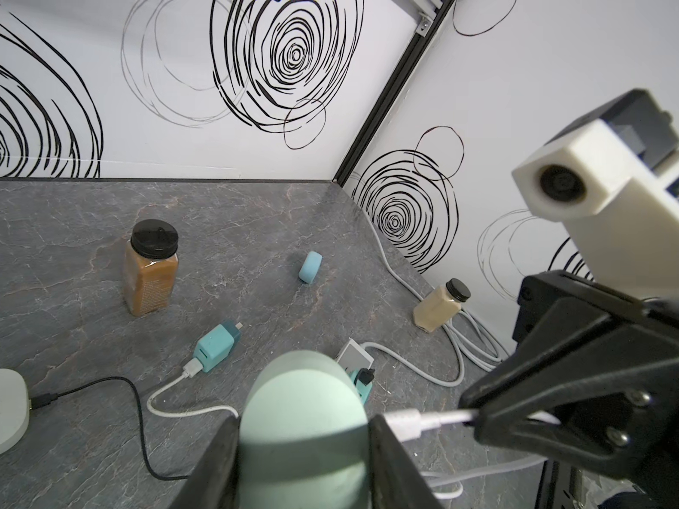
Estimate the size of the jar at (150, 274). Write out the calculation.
Physical span ≈ 10.5 cm
Endpoints: (150, 219), (150, 311)
Apparent span = 311 - 219 = 92 px
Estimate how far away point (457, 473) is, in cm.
39.0
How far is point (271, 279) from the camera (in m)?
0.475
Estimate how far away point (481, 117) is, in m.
0.627
